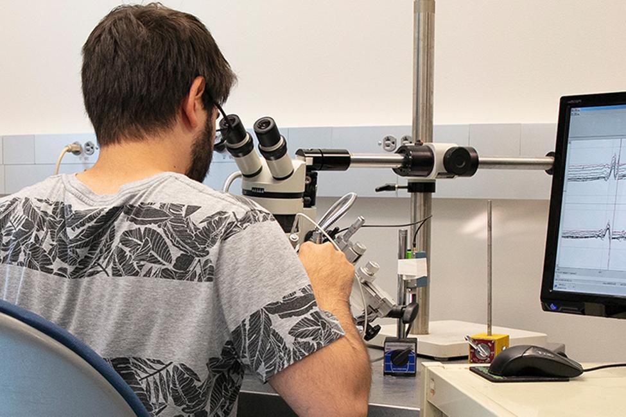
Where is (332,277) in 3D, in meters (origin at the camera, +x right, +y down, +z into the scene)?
(0.03, 0.11, 1.15)

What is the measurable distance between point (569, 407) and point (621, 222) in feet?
1.27

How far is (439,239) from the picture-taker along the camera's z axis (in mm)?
2070

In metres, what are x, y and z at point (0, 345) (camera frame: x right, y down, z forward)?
(-0.23, 0.10, 0.56)

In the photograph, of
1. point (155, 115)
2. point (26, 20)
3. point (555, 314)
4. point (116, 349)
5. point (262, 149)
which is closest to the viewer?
point (116, 349)

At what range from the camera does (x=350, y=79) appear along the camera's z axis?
2.18 m

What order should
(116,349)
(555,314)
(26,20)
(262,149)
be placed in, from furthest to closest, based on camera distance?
(26,20), (555,314), (262,149), (116,349)

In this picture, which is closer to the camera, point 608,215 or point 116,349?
point 116,349

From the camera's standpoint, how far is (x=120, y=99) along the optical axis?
1.12 metres

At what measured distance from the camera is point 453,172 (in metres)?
1.54

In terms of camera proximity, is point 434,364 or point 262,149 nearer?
point 434,364

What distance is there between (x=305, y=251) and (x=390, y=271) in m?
1.03

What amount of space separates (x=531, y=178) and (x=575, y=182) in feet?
2.38

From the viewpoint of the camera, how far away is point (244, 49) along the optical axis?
2334 mm

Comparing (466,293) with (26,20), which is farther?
(26,20)

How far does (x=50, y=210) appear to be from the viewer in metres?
1.02

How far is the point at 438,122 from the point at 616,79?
461 mm

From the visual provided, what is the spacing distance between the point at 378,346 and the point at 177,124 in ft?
2.45

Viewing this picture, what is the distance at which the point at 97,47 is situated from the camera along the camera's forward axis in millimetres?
1146

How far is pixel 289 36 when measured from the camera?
227 cm

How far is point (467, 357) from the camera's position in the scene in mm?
1558

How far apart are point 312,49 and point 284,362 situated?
57.7 inches

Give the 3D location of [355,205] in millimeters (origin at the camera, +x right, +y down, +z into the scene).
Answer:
(124, -8, 2186)
